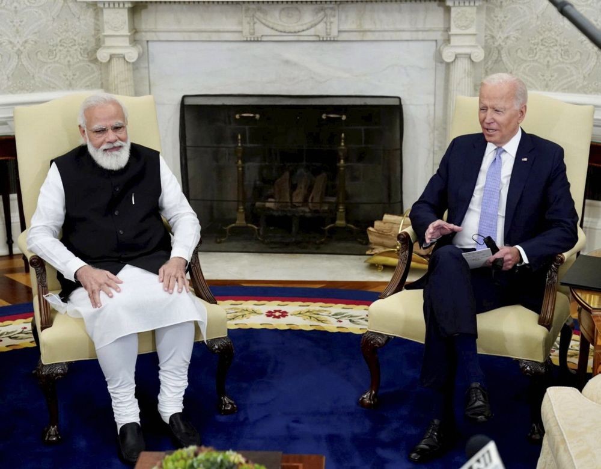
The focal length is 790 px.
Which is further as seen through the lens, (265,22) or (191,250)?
(265,22)

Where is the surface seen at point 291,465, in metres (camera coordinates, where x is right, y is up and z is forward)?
(-0.02, -0.55, 1.87)

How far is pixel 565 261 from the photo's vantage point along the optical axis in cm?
287

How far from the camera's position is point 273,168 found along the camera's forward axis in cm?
497

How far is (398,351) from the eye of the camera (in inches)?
134

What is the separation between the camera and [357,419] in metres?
2.83

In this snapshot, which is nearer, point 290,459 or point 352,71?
point 290,459

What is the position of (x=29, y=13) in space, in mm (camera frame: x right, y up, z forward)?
(-1609, 1310, 4660)

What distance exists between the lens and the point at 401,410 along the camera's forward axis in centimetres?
290

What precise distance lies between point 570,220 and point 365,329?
1233 mm

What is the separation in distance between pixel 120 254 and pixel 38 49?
8.01ft

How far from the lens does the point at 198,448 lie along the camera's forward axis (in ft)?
5.29

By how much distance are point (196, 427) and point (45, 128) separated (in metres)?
1.27

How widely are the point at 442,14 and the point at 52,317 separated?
296 cm

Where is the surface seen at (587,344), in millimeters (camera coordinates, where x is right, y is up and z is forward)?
(994, -380, 2723)

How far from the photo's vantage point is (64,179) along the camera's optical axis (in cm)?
279

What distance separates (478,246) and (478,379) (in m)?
0.56

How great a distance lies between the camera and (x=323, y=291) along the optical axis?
13.6 feet

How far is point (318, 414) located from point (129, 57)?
271 centimetres

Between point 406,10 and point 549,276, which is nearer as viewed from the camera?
point 549,276

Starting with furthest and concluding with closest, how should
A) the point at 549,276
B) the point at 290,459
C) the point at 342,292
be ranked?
the point at 342,292 > the point at 549,276 > the point at 290,459

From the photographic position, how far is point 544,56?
4.51 meters

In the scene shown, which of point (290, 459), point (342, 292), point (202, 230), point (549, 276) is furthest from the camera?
point (202, 230)
